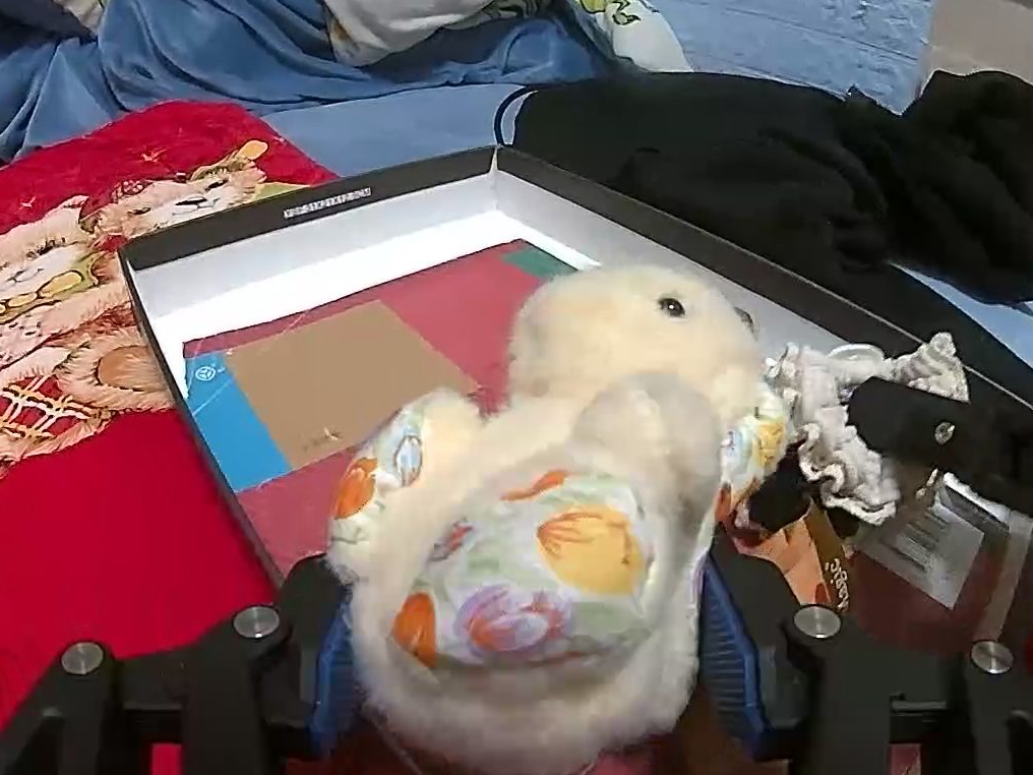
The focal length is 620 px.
Could you tell me the width of the cream plush toy at pixel (x=523, y=553)? Measure in millimeters. Answer: 57
Compute the depth of the cream plush toy at pixel (x=523, y=553) in camera coordinates. Measure in millimeters. Answer: 72
